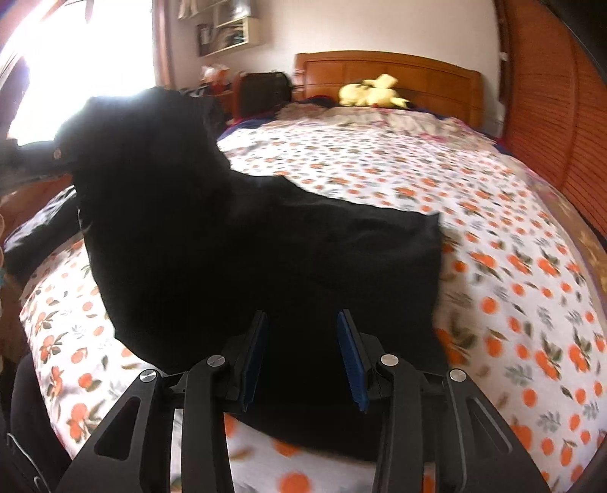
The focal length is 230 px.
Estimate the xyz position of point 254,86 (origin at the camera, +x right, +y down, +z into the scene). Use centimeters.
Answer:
(-30.3, -106.0, 113.2)

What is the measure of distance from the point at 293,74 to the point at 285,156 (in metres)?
1.523

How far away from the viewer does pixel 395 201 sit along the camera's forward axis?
0.399 metres

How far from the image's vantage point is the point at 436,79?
44.05 inches

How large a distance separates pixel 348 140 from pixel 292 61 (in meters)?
1.491

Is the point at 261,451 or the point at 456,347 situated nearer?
the point at 261,451

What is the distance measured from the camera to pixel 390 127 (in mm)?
1040

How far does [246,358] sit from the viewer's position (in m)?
0.079

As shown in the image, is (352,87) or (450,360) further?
(352,87)

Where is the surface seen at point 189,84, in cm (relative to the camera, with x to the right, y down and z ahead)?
(-103.7, -156.4, 147.9)

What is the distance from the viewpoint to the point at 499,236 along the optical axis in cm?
29.7

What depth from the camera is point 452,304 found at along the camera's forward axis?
0.219m

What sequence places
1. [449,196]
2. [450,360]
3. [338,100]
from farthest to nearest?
1. [338,100]
2. [449,196]
3. [450,360]

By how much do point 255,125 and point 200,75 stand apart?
1.236 m

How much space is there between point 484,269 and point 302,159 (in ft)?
1.731

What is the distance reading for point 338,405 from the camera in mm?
139

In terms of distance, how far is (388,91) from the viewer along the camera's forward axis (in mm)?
1206

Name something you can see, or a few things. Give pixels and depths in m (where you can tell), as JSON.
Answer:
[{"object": "dark peak", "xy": [151, 159]}, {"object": "yellow plush toy", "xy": [372, 93], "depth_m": 1.252}]
